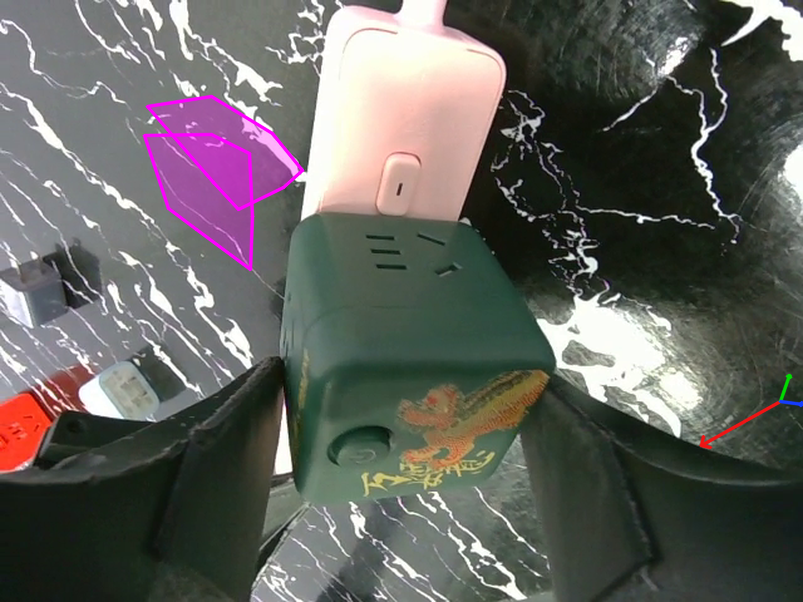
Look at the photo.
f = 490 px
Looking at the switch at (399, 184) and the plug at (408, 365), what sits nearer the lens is the plug.
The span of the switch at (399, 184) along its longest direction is 1.6 cm.
